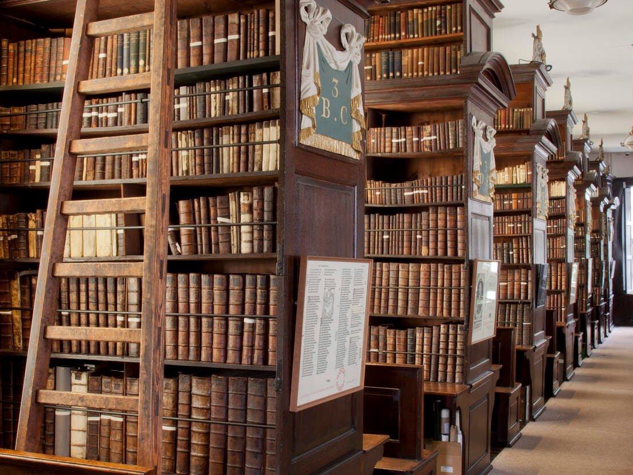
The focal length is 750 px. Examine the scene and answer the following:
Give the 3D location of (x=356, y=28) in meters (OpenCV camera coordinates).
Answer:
(0.20, -1.01, 3.65)

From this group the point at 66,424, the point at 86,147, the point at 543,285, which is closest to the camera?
the point at 86,147

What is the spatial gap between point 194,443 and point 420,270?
3020 millimetres

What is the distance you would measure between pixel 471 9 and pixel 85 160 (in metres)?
3.60

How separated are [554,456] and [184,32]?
518cm

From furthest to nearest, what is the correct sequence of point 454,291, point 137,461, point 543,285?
point 543,285
point 454,291
point 137,461

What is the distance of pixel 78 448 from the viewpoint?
334 centimetres

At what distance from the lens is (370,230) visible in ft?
19.5

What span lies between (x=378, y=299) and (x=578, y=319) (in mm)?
8296

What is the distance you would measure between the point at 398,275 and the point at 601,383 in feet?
20.7

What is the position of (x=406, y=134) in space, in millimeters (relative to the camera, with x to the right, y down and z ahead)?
(709, -804, 5886)

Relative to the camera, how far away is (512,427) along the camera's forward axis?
7.17m

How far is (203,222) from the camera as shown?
10.7 feet

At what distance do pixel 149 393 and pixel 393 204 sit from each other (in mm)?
3722

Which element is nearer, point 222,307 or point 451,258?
point 222,307

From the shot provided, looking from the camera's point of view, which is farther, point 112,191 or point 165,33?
point 112,191

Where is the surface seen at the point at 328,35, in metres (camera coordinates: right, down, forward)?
(0.06, -0.89, 3.36)

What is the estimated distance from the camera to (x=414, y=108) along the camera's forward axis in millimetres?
6035

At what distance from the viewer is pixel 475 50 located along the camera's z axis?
19.8 feet

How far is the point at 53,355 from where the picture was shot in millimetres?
3351

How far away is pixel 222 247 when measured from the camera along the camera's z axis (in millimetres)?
3212

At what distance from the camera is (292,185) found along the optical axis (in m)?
3.04

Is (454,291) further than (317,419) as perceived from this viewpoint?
Yes
